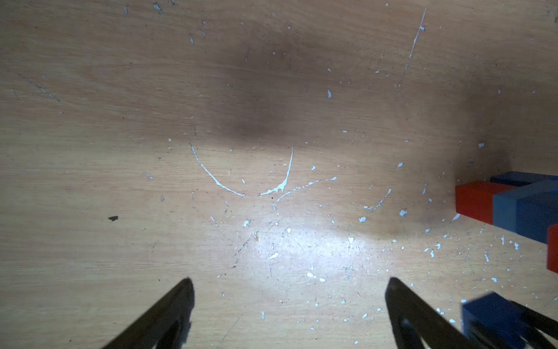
Q: quick check: the red block at pixel [473, 194] left or right of the tool tip
A: left
B: right
A: B
Q: tcp to the red block at pixel [473, 194] along the approach axis, how far
A: 4.8 inches
B: 11.7 inches
C: 7.5 inches
D: 3.1 inches
A: A
